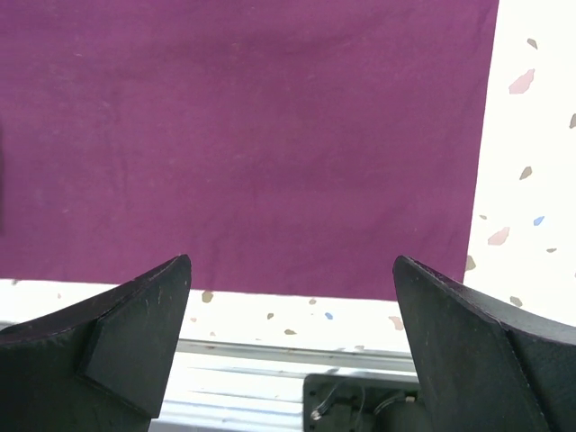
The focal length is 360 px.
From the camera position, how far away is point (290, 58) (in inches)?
10.75

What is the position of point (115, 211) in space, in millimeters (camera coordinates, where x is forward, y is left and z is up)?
(330, 168, 9)

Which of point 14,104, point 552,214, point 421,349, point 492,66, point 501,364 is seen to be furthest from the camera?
point 14,104

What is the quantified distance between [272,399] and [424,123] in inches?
11.80

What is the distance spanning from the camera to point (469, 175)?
0.279 m

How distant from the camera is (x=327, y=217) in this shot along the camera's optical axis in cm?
30.3

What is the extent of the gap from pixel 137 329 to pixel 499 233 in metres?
0.286

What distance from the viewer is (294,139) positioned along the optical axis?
0.290 metres

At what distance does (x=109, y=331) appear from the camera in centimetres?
8.4

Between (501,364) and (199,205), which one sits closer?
(501,364)

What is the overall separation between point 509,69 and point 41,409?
31.7 cm

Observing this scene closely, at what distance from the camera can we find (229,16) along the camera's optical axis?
271 millimetres

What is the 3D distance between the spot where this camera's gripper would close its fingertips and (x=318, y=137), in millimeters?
163

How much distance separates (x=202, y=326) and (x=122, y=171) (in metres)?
0.166

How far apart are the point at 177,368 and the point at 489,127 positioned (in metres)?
0.368

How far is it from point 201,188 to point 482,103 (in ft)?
0.778

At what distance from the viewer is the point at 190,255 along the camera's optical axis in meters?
0.331

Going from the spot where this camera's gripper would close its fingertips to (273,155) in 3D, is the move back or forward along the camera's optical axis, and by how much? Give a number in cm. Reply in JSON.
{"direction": "forward", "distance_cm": 14.6}

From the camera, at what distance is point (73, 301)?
14.47 inches

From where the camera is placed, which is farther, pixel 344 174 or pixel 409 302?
pixel 344 174

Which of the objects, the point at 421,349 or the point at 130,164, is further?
the point at 130,164

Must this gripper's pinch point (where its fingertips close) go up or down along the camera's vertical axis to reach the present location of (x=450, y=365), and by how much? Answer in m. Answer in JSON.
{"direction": "down", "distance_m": 0.022}

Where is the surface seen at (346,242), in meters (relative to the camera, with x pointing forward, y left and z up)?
(0.307, -0.045, -0.018)

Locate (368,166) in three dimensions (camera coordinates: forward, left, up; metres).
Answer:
(0.288, -0.059, 0.044)

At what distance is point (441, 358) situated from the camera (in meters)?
0.102

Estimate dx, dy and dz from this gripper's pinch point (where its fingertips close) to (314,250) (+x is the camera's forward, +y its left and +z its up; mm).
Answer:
(164, -18, -8)

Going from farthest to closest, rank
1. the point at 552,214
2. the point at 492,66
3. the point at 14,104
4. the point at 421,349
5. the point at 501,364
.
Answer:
1. the point at 14,104
2. the point at 552,214
3. the point at 492,66
4. the point at 421,349
5. the point at 501,364
